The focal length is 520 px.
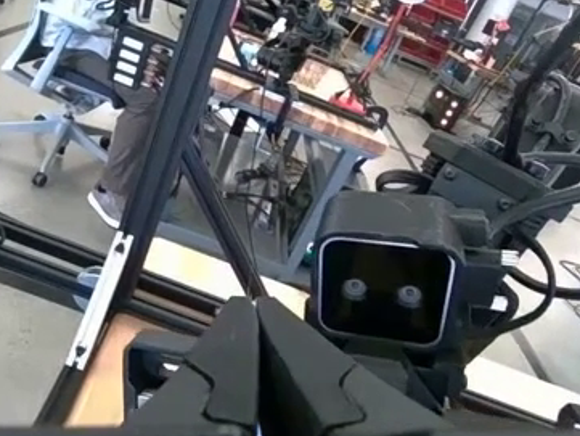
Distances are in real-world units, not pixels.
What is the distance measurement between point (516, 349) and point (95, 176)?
225.6 centimetres

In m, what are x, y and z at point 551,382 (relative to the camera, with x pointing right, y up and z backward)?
(1.222, -0.780, -2.666)

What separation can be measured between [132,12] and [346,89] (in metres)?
0.86

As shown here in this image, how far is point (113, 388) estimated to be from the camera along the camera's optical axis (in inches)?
20.07

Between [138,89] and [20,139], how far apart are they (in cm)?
104.3

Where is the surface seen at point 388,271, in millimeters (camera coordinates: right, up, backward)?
(33, -18, -188)

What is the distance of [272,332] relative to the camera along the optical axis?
0.288 feet

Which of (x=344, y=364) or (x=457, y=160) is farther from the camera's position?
(x=457, y=160)

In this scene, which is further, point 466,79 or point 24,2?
point 466,79

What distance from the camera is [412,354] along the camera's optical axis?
197mm

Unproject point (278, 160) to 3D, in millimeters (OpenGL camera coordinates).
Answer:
(-71, 311, -2865)

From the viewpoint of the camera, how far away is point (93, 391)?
0.50 m

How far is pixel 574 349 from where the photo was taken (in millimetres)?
3054

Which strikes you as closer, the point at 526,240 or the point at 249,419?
the point at 249,419

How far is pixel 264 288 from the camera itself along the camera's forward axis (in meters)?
0.60

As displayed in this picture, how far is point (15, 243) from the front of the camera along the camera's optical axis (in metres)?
0.62

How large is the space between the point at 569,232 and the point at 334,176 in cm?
341.9

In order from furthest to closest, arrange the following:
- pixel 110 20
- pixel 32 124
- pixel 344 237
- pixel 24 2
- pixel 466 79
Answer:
pixel 466 79 > pixel 24 2 > pixel 32 124 > pixel 110 20 > pixel 344 237

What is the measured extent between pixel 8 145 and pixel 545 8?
509.3cm

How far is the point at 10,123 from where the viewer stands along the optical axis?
7.665 ft

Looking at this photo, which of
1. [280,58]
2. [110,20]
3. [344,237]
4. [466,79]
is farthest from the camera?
[466,79]

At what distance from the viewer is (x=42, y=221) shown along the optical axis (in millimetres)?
1970

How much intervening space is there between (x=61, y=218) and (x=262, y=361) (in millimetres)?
2173
